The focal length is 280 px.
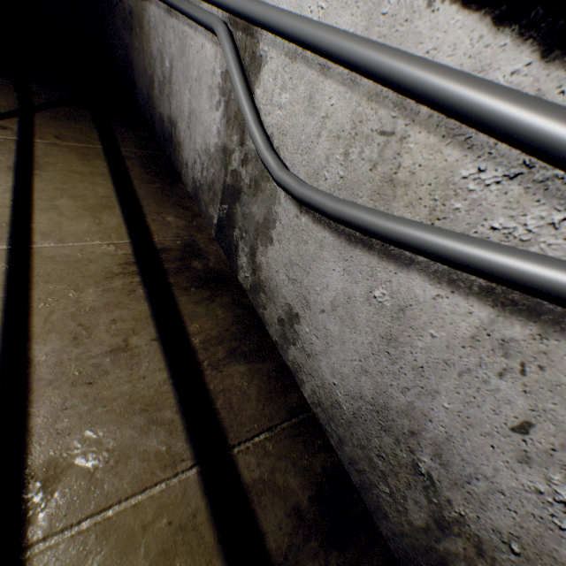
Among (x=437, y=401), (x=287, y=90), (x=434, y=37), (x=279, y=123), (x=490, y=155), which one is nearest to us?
(x=490, y=155)

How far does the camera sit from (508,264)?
47 cm

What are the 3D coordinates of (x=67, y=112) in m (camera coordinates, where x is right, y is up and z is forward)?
(-1.96, 1.55, 2.58)

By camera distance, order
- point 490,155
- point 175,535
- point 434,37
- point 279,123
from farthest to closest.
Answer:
point 279,123 > point 175,535 > point 434,37 > point 490,155

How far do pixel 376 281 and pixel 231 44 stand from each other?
1.17m

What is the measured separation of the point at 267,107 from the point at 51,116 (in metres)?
2.42

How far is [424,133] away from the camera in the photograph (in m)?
0.65

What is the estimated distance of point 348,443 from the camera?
1060 mm

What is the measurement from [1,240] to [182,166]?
1.28 metres

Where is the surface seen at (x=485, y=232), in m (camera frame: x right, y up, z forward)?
(0.42, 0.11, 0.58)

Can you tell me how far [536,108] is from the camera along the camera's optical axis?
1.41 ft

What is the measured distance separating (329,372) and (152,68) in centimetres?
293

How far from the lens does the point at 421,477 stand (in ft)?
2.66

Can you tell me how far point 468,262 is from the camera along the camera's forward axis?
517 millimetres

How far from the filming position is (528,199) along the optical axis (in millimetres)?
519

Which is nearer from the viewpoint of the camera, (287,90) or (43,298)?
(287,90)

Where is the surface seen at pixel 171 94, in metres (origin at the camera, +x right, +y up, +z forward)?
(-0.88, 1.49, 2.23)

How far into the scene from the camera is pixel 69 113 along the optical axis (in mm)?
2574

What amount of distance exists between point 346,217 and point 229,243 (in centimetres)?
108

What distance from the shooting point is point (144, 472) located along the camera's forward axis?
901 millimetres

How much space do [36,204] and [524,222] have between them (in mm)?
2178

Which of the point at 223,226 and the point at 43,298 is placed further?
the point at 223,226

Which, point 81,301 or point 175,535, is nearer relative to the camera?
point 175,535
